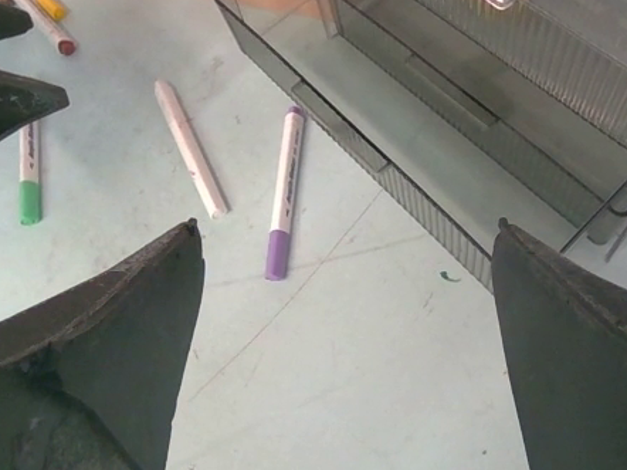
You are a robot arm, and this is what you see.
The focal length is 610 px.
Determine if the end effector, advanced 100 millimeters along its pointing direction, would still be short of the purple marker located at x=295, y=119.
Yes.
Question for the scene: gripper goes 100 millimeters ahead in its facing direction — is the white marker located at x=165, y=95 still beyond it?
Yes.
What's the left-right separation from the fingertips to the white marker located at x=165, y=95? Tell me briefly.
Something like 137 millimeters to the left.
which way to nudge the arm for the purple marker located at x=295, y=119, left or right
Tell me briefly.
Left, I think.
